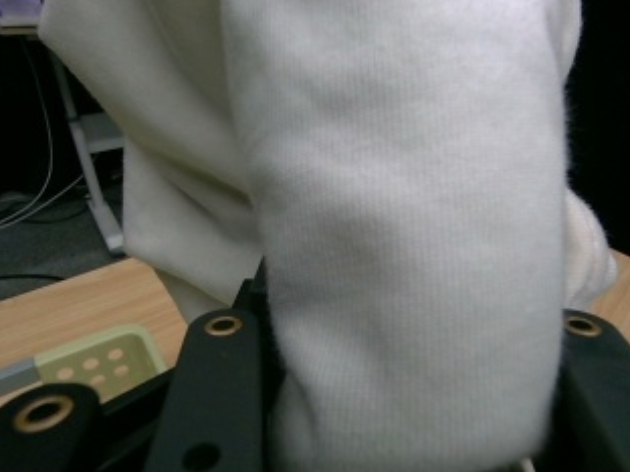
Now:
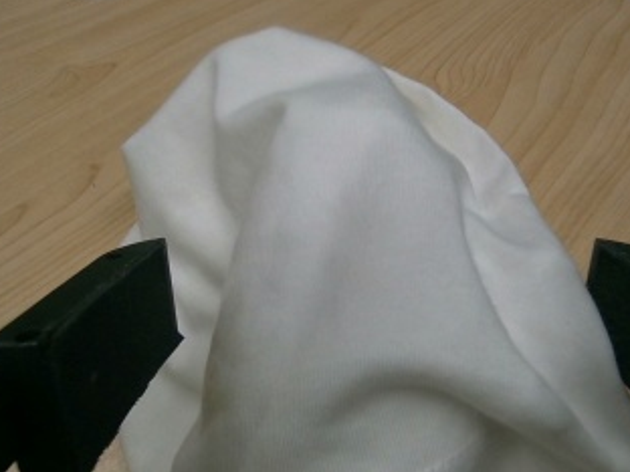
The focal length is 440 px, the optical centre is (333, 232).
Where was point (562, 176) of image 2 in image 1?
hidden
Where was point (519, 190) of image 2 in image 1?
hidden
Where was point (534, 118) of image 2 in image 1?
hidden
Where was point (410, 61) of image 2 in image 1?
hidden
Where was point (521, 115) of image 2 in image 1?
hidden
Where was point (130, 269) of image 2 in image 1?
on the gripper
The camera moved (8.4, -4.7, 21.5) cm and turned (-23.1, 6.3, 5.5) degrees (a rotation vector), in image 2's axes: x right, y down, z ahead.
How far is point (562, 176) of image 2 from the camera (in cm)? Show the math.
Same point in image 1: hidden, so can't triangulate
Depth ≈ 20.7 cm
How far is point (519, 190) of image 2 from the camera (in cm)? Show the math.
Same point in image 1: hidden, so can't triangulate
Depth ≈ 12.2 cm
